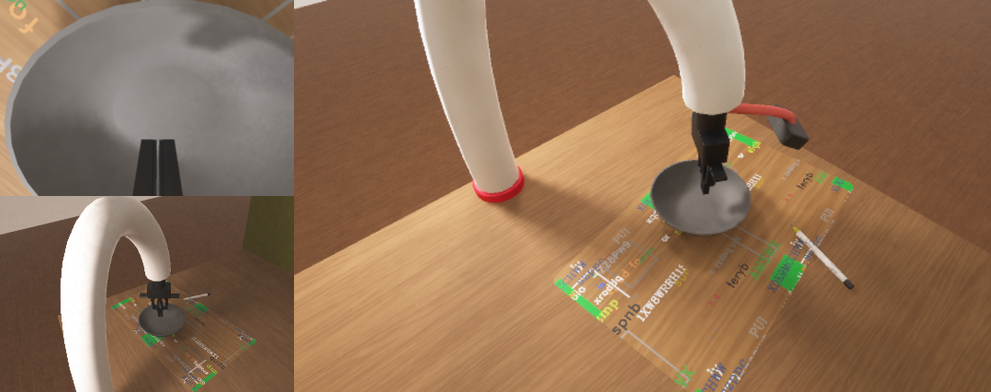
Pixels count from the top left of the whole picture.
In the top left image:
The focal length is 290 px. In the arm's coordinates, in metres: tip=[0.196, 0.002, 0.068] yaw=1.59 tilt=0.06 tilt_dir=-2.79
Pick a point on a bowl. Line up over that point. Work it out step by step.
Bowl: at (178, 89)
Going straight down, the gripper lands at: (159, 101)
Gap right in the image ≈ 0.012 m
Gap up in the image ≈ 0.009 m
Image right, in the arm's axes = (cos(yaw), sin(yaw)) = (cos(1.59), sin(1.59)) = (-0.019, 1.000)
Image up, in the arm's axes = (-sin(yaw), cos(yaw)) = (-1.000, -0.019)
Move = gap right × image right + gap up × image up = 0.012 × (-0.019, 1.000) + 0.009 × (-1.000, -0.019) = (-0.009, 0.012) m
Target = tip + move = (0.196, 0.002) + (-0.009, 0.012) = (0.187, 0.014) m
Length of the move = √((-0.009)² + 0.012²) = 0.015 m
Lined up already (within 0.02 m)? 0.015 < 0.02, so yes
